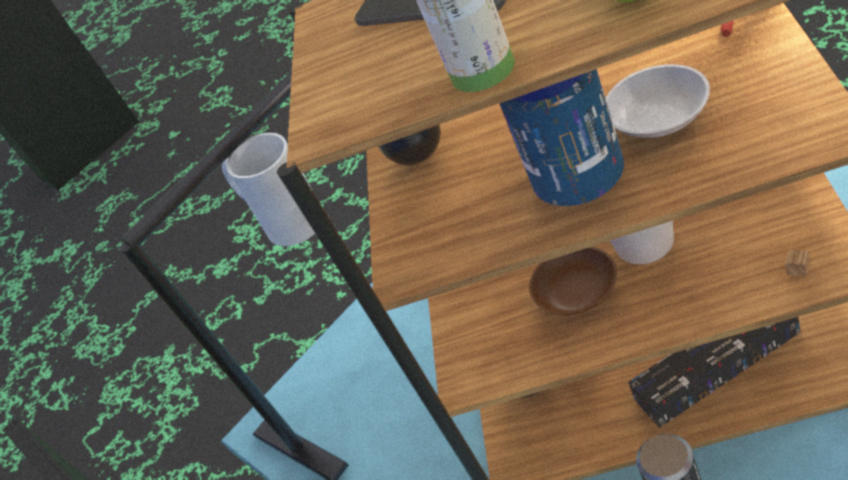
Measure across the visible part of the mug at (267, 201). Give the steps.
Physical size ≈ 12.5 cm
Endpoints: (249, 138), (281, 245)
Apparent size = √((281 − 249)² + (245 − 138)²) = 112 px
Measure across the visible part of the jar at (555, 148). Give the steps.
Physical size ≈ 8.2 cm
Endpoints: (522, 160), (613, 127)
Apparent size = √((613 − 522)² + (160 − 127)²) = 97 px
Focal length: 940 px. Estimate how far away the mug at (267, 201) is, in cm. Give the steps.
Depth = focal length × physical size / apparent size = 940 × 12.5 / 112 = 104.9 cm
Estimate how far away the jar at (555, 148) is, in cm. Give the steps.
Depth = focal length × physical size / apparent size = 940 × 8.2 / 97 = 79.5 cm
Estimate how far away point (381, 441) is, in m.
1.194
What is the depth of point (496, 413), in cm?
114.8
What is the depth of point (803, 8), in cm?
253.2
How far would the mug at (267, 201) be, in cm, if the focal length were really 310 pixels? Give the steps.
Depth = focal length × physical size / apparent size = 310 × 12.5 / 112 = 34.6 cm
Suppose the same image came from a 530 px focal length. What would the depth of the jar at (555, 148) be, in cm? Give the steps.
Depth = focal length × physical size / apparent size = 530 × 8.2 / 97 = 44.8 cm
